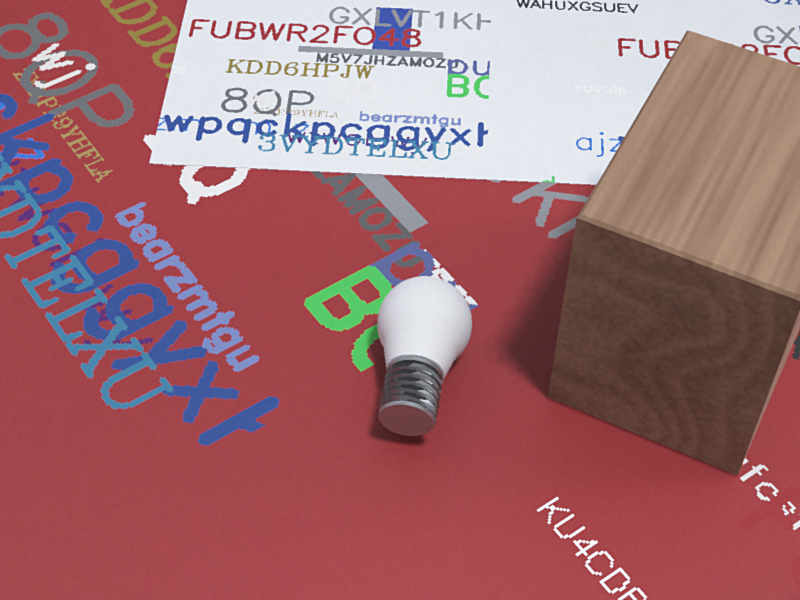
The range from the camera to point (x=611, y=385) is 32.7 centimetres.
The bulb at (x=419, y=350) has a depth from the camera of 32.8 centimetres.
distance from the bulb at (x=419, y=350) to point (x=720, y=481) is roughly 7.7 centimetres
